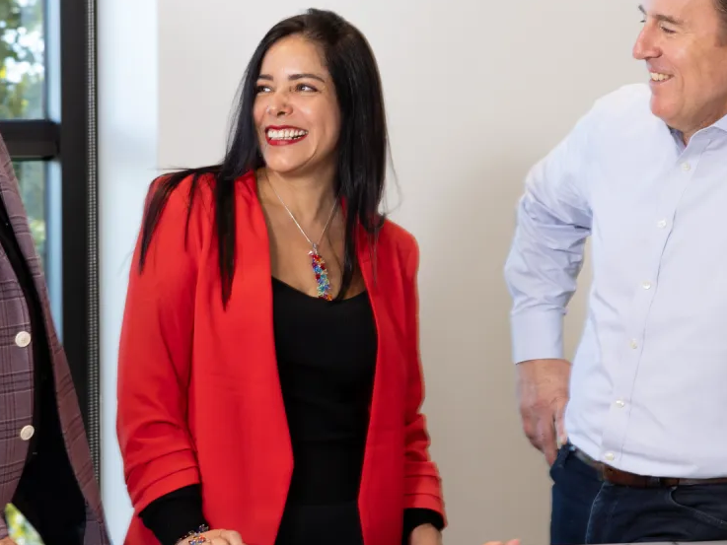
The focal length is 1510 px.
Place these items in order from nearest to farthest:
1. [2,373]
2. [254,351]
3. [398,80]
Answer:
[2,373], [254,351], [398,80]

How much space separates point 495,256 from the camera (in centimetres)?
296

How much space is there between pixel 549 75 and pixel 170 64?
78cm

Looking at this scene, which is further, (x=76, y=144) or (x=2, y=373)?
(x=76, y=144)

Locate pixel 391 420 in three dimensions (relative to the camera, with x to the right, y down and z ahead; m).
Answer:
(0.04, 0.22, 2.28)

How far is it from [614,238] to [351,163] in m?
0.43

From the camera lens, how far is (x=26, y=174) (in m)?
3.04

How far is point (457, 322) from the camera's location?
2.94 meters

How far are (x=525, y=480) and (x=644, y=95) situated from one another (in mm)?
881

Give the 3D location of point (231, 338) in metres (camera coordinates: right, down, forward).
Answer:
(-0.19, 0.09, 2.17)

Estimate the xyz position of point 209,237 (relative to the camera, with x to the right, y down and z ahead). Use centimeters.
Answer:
(-23, -5, 221)

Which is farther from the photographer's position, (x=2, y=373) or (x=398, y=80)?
(x=398, y=80)

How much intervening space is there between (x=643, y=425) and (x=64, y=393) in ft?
2.86

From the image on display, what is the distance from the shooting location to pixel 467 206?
2.92 meters

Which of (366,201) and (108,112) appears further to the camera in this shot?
(108,112)

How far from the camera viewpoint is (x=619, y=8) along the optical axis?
302 centimetres

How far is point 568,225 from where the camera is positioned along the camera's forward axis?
2.62 m

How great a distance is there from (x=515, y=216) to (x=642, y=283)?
693mm

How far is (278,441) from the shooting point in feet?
7.12

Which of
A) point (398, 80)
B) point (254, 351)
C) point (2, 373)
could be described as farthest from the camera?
point (398, 80)

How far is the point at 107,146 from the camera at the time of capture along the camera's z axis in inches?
115

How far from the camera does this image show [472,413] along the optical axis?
2956 millimetres

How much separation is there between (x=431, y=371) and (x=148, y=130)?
2.37 feet
